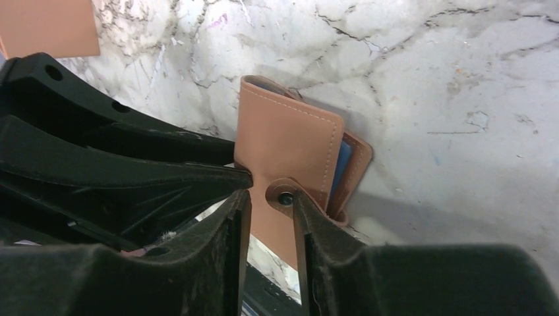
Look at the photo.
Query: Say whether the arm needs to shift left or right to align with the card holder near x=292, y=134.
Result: Right.
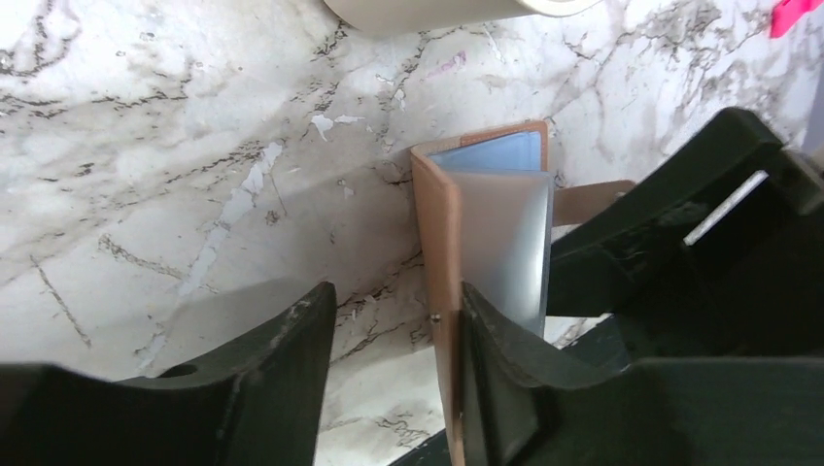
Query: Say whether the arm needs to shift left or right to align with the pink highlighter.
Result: Right.
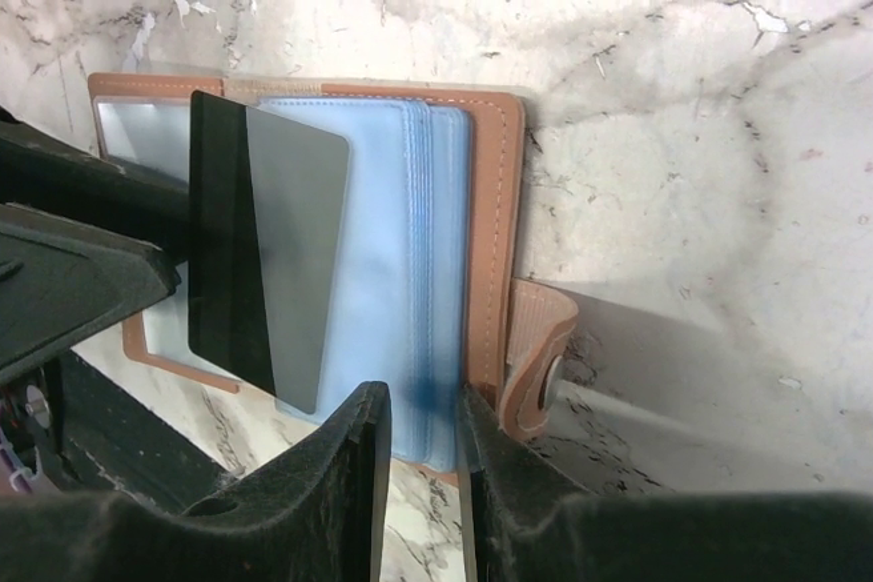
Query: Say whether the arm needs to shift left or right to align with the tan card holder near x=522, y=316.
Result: Right.
